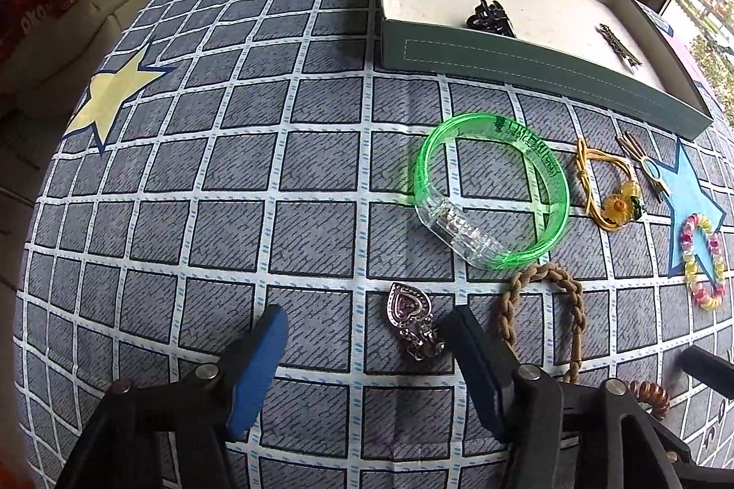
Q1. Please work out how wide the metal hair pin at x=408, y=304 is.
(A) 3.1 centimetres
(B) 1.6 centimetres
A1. (B) 1.6 centimetres

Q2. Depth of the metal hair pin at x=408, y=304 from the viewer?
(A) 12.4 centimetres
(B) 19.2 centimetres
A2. (A) 12.4 centimetres

